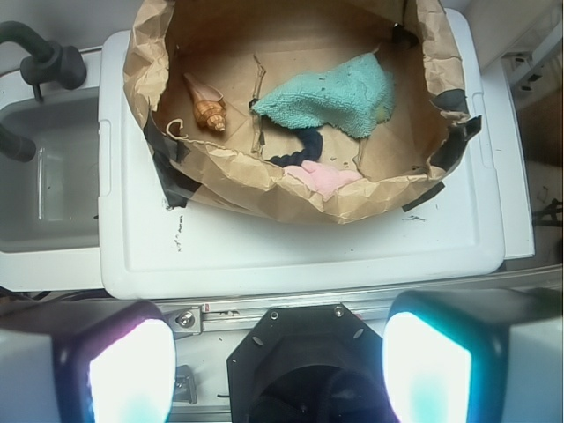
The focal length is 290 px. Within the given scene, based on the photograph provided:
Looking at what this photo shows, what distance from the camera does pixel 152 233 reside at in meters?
0.287

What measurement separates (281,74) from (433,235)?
8.79 inches

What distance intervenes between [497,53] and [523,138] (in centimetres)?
9.3

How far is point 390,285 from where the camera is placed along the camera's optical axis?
10.84 inches

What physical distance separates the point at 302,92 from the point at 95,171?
0.229 metres

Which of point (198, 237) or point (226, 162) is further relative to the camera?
point (198, 237)

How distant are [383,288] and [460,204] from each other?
0.114 meters

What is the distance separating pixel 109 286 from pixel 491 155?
408 mm

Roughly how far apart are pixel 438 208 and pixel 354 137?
0.354 feet

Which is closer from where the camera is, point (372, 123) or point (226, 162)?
point (226, 162)

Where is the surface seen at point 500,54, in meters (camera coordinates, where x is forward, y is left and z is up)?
(0.259, -0.230, 0.159)

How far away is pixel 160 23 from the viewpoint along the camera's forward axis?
0.645 feet

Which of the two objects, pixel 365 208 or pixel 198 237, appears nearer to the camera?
pixel 365 208

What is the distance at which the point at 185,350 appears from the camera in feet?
0.905

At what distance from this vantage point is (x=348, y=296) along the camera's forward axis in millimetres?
275

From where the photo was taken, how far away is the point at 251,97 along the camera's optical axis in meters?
0.297

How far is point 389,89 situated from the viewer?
0.281m

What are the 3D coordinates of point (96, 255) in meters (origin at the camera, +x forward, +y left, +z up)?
(0.290, 0.175, -0.040)

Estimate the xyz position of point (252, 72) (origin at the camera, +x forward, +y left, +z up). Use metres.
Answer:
(0.300, 0.016, 0.150)

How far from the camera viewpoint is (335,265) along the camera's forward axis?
278 millimetres

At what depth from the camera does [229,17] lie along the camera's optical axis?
0.275 metres
